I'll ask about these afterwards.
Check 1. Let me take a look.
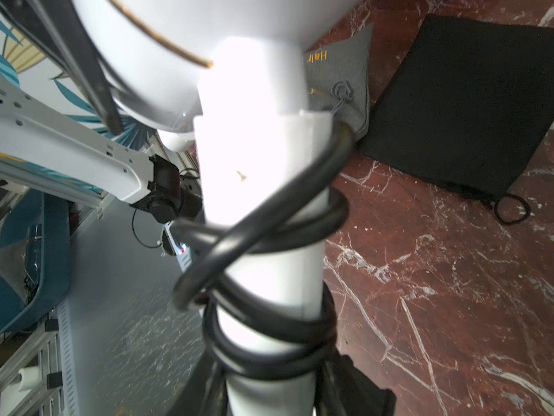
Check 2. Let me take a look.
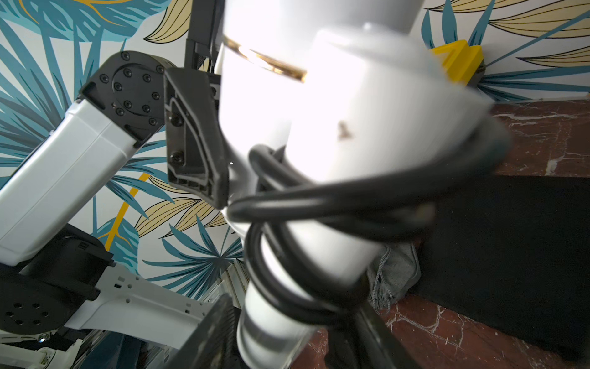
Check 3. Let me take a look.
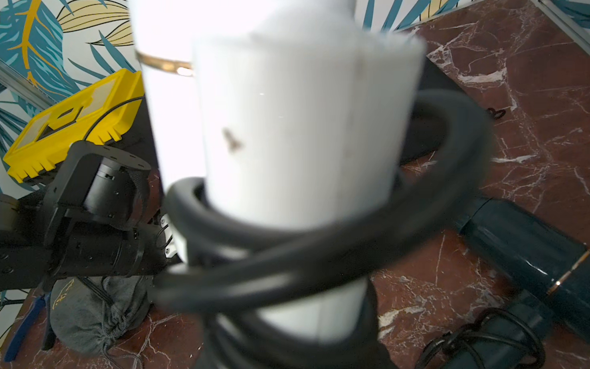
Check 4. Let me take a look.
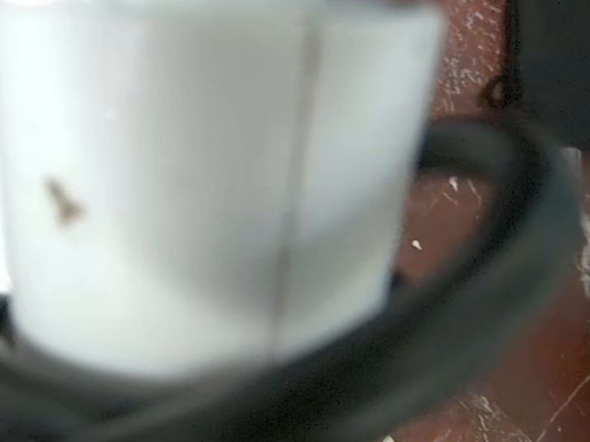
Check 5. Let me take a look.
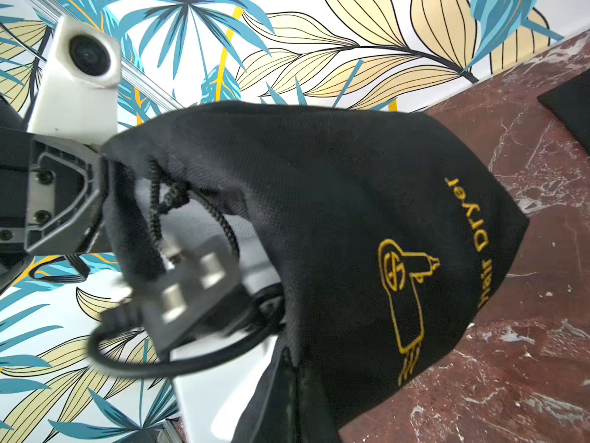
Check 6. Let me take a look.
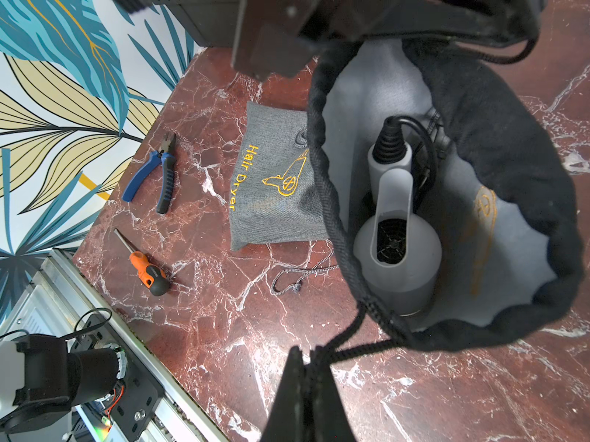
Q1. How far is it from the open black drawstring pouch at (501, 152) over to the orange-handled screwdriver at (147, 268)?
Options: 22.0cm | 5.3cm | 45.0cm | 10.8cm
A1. 45.0cm

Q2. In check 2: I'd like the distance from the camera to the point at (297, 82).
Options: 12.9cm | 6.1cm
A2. 6.1cm

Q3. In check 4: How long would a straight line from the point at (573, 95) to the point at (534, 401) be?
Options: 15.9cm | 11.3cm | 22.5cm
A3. 15.9cm

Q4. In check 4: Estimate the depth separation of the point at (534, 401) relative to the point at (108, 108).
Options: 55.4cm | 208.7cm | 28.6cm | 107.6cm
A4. 28.6cm

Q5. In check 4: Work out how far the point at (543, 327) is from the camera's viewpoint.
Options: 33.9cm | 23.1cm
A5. 33.9cm

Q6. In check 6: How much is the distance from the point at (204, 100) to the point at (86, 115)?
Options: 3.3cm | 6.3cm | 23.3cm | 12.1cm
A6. 23.3cm

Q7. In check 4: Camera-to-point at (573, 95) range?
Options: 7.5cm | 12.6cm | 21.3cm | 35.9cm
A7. 35.9cm

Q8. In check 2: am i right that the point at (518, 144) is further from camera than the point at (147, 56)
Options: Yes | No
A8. Yes

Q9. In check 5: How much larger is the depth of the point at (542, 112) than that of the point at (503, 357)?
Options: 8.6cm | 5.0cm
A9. 8.6cm

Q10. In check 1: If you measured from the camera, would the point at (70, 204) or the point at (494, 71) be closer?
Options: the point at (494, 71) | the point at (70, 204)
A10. the point at (494, 71)

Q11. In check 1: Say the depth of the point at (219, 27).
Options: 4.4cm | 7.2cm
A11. 4.4cm

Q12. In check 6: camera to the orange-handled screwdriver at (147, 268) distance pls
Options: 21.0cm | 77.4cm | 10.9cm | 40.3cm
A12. 40.3cm

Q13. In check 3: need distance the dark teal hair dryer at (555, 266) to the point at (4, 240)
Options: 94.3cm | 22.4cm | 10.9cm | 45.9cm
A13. 45.9cm

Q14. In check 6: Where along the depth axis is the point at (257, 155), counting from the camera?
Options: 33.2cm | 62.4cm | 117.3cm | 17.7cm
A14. 33.2cm

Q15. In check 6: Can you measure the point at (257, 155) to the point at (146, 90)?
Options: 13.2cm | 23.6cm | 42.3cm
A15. 42.3cm

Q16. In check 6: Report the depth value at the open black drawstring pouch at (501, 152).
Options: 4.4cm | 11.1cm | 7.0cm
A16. 11.1cm

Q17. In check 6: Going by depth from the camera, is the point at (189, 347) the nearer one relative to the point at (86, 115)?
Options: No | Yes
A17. Yes

